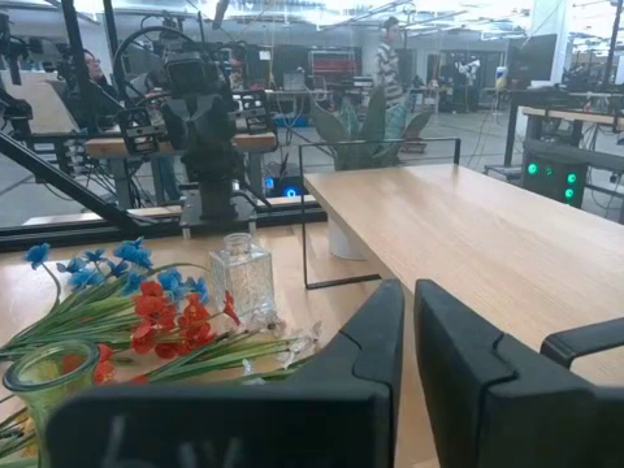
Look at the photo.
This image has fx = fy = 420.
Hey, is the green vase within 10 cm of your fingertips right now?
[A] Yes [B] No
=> B
